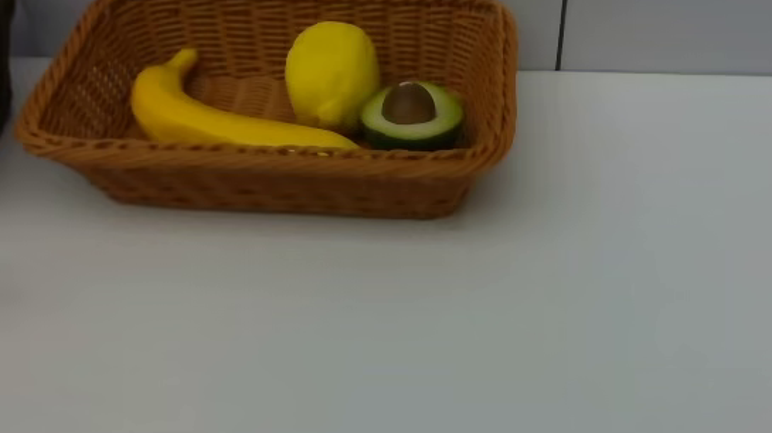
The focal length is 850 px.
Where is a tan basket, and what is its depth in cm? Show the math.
Pixel: (285, 184)
Edge pixels: (31, 92), (515, 109)
Span in the image = √((515 − 31)² + (109 − 92)²) = 484 px
Real span ≈ 29.2 cm
Depth = focal length × real span / span in the image = 850 × 29.2 / 484 = 51.3 cm
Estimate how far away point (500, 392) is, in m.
0.462
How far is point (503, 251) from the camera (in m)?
0.534
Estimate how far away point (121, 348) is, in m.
0.481
